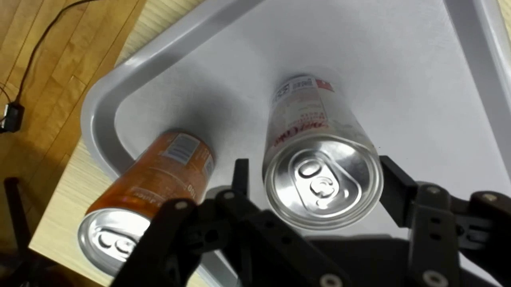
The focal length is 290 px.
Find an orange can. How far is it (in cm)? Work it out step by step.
Location: (159, 171)
Edge pixels: (89, 260), (205, 143)
Size in the image = √((205 − 89)² + (260 − 143)²) = 165 px
Real size ≈ 11.1 cm
Depth = focal length × real size / size in the image = 290 × 11.1 / 165 = 19.5 cm
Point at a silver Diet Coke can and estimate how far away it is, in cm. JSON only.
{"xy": [303, 103], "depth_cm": 16.1}
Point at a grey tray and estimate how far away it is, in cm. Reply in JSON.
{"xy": [415, 91], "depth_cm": 21.6}
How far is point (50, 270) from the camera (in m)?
1.423
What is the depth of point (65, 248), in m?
0.318
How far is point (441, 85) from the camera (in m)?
0.213
